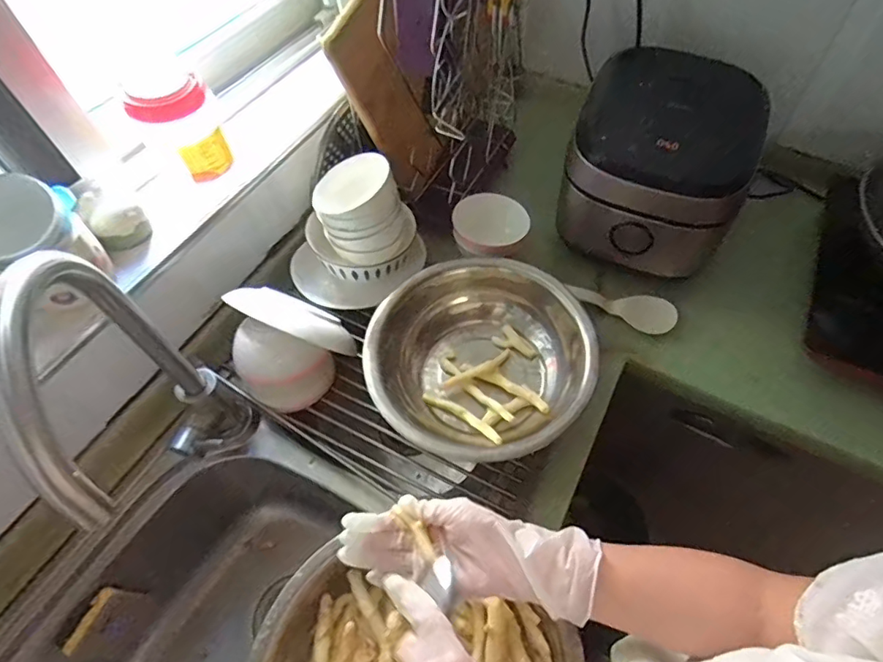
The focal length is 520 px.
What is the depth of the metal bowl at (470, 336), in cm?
67.2
